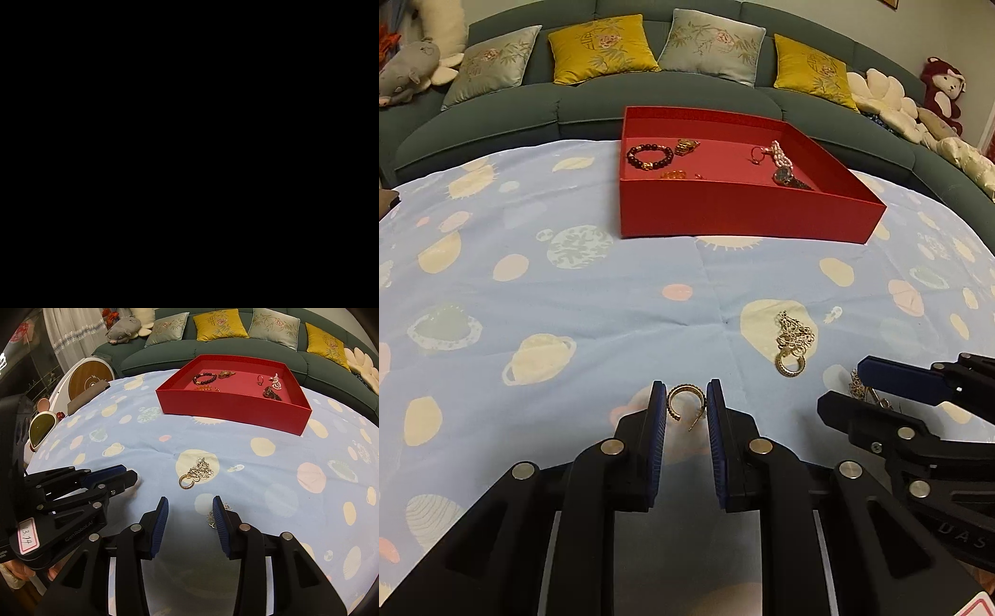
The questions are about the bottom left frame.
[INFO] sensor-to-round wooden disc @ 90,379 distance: 82.8 centimeters
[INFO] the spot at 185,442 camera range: 20.1 centimeters
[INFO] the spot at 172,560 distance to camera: 11.5 centimeters
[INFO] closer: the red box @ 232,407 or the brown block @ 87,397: the red box
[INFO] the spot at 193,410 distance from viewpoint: 22.4 centimeters
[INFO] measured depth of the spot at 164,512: 10.9 centimeters
